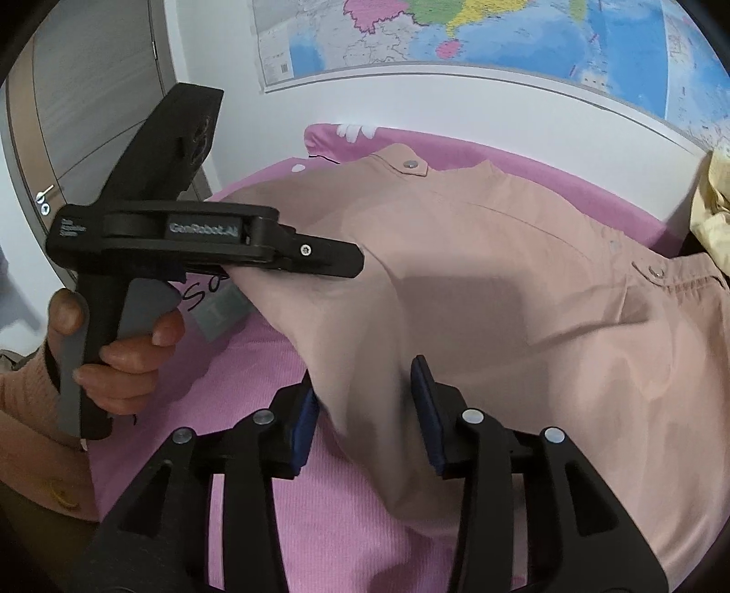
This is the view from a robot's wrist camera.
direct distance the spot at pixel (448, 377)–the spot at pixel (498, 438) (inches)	3.0
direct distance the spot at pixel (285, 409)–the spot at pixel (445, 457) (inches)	2.0
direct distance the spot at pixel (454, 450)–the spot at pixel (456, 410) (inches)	0.7
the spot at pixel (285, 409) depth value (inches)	3.2
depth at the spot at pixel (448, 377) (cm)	13.8
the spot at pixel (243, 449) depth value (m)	0.060
